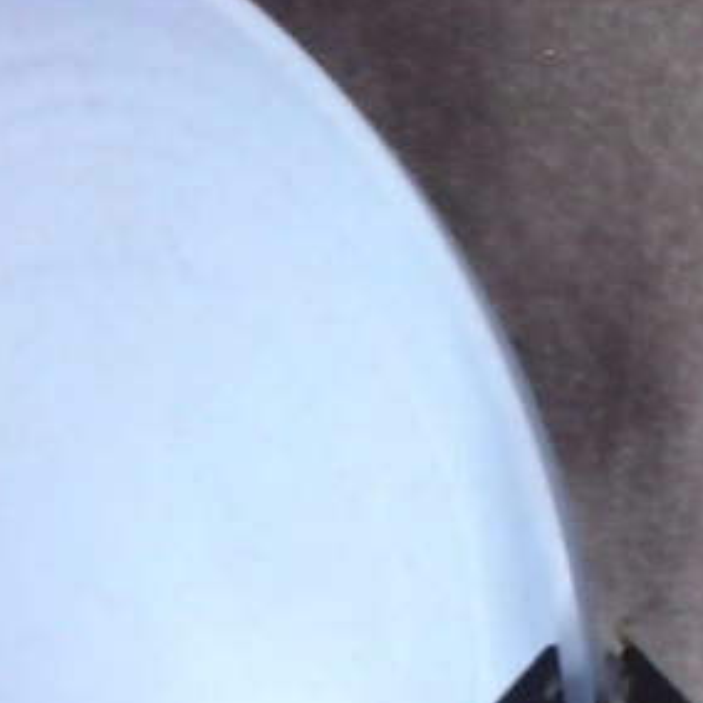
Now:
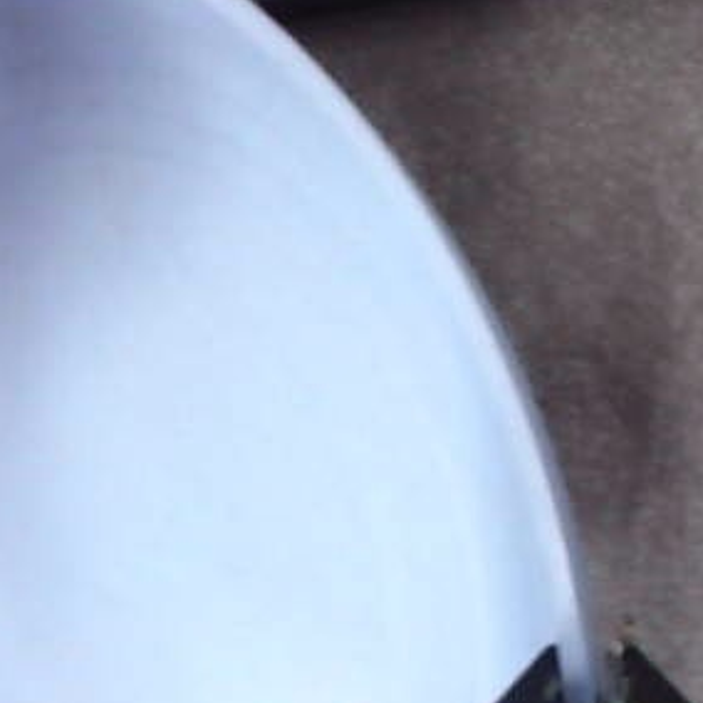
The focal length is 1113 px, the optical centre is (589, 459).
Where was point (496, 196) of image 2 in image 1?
[464, 129]
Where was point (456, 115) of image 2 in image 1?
[421, 45]
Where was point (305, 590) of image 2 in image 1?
[272, 534]
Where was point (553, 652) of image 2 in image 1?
on the gripper
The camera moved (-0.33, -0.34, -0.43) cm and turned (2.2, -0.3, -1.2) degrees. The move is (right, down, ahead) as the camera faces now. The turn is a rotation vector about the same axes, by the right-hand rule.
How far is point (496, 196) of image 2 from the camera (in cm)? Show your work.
Same point in image 1: (464, 129)
Lens distortion: small
Corrected for the turn = (464, 129) rotated by (-2.2, 0.3, 1.2) degrees = (478, 173)
Parallax in y = 173 − 196 = -23 px
Pixels from centre = 173 − 459 = -286 px
Depth = (focal length × move down − pixels from centre × move ahead) ÷ parallax = (1113 × (-0.34) − (-286) × (-0.43)) ÷ (-23) = (-378.42 − 122.98) ÷ (-23) = -501.4 ÷ (-23) = 21.8 cm
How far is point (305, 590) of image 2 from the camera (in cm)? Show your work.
Same point in image 1: (272, 534)
Lens distortion: small
Corrected for the turn = (272, 534) rotated by (-2.2, 0.3, 1.2) degrees = (275, 570)
Parallax in x = 275 − 305 = -30 px
Pixels from centre = 275 − 589 = -314 px
Depth = (focal length × move right − pixels from centre × move ahead) ÷ parallax = (1113 × (-0.33) − (-314) × (-0.43)) ÷ (-30) = (-367.29 − 135.02) ÷ (-30) = -502.31 ÷ (-30) = 16.7 cm
